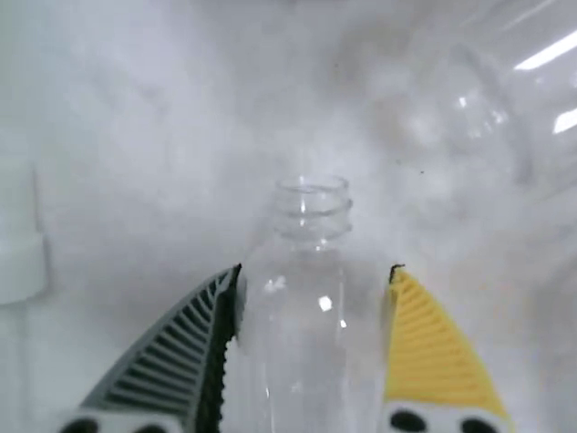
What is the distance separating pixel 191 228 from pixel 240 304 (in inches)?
1.17

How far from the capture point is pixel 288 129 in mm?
122

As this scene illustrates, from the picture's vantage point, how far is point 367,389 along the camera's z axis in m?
0.140

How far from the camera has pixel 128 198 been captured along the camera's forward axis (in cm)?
13.1

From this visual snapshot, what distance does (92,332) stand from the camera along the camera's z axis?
14.8cm

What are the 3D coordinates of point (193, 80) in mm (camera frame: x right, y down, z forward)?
(-27, -39, 119)

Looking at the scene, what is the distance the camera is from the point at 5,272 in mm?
143

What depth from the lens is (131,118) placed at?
12.4 centimetres

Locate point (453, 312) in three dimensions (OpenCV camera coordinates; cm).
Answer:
(5.4, 3.1, 13.5)

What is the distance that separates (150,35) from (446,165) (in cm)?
9.3

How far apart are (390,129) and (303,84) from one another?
0.093 feet

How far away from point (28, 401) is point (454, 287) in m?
0.164

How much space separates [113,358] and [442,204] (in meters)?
0.127

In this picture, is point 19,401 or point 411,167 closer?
point 411,167

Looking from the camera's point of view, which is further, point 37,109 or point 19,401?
point 19,401

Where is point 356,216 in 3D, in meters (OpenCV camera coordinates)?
(0.021, 0.000, 0.128)

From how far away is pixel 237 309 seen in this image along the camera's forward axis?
0.123 metres

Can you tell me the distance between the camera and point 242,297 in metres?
0.126

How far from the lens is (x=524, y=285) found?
131mm
